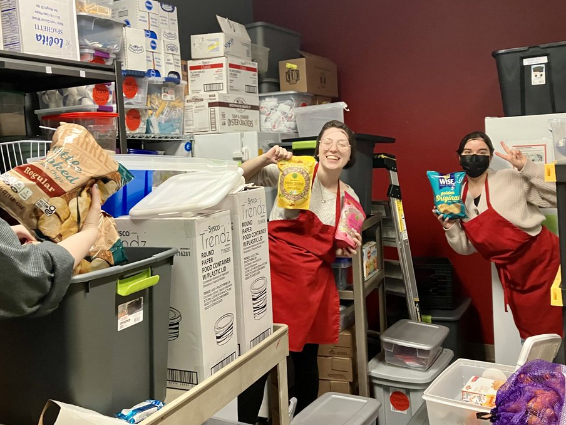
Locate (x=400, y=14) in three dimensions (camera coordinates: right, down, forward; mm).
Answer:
(855, -1440, 4093)

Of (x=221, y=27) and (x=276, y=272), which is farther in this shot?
(x=221, y=27)

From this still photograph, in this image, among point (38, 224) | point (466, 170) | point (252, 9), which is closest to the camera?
point (38, 224)

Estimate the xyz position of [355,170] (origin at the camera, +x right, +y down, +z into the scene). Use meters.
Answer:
(0.39, -0.23, 3.06)

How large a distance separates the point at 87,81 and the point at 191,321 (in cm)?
144

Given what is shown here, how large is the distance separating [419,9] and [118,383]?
3.67 m

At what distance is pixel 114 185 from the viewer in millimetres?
1178

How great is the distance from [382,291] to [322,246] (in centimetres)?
89

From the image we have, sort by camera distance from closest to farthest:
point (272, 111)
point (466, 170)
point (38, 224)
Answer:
point (38, 224), point (466, 170), point (272, 111)

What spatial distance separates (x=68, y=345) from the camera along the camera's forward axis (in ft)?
3.25

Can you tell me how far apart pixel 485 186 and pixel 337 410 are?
1.42 meters

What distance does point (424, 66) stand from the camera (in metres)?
4.05

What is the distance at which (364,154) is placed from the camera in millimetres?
3124

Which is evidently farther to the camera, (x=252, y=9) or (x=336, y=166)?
(x=252, y=9)

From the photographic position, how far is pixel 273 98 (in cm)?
394

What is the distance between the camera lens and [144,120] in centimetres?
315

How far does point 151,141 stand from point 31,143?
1454 mm

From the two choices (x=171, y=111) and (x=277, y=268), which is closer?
(x=277, y=268)

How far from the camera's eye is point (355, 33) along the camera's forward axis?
168 inches

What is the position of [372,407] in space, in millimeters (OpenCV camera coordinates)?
(399, 862, 2565)

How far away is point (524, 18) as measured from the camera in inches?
146

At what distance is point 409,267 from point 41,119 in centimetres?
208

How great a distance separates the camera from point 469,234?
3.06 metres
